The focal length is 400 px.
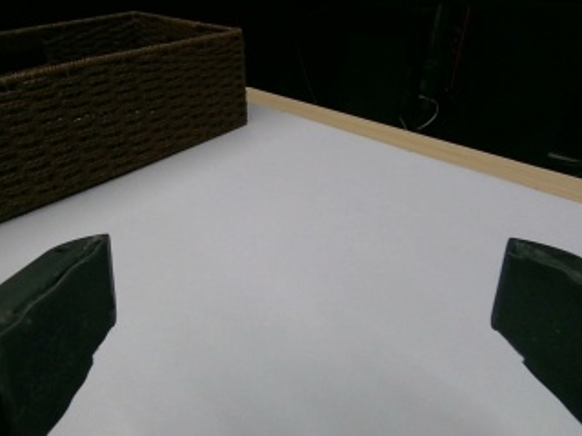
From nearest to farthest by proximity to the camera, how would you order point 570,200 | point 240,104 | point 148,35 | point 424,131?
point 570,200 → point 240,104 → point 148,35 → point 424,131

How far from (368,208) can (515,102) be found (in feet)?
4.19

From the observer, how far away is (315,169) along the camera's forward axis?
43.4 centimetres

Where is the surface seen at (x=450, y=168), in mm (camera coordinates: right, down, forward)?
(168, -53, 433)

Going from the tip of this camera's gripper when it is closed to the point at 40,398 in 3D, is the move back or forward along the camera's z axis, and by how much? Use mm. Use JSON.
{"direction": "back", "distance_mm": 56}

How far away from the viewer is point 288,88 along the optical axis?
5.219 feet

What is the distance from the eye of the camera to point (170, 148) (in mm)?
452

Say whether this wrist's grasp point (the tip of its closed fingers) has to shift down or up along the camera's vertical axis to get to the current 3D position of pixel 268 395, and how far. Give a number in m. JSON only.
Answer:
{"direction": "down", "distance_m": 0.093}

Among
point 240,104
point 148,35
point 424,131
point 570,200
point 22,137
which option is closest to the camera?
point 22,137

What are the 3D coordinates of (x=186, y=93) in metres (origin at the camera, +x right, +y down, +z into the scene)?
(-0.120, -0.142, 0.443)

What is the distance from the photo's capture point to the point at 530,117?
1363 mm

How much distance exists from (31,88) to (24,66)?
0.25m

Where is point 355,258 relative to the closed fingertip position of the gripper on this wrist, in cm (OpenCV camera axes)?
(5.0, 2.6, 20.4)

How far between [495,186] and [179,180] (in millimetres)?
320

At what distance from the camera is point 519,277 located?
86 millimetres

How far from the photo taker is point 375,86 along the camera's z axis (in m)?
1.43

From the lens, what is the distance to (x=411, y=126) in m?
1.71

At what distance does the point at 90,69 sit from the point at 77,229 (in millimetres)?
151

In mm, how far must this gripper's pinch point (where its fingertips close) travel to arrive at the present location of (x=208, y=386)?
153

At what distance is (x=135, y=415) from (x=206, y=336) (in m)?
0.06

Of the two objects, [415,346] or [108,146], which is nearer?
[415,346]

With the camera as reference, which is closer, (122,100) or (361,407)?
(361,407)

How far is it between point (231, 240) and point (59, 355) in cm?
27.5

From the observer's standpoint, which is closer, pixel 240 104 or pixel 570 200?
pixel 570 200

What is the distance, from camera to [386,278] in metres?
0.30

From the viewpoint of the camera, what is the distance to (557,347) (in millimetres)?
78

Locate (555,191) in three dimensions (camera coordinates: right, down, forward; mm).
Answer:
(271, -27, 424)
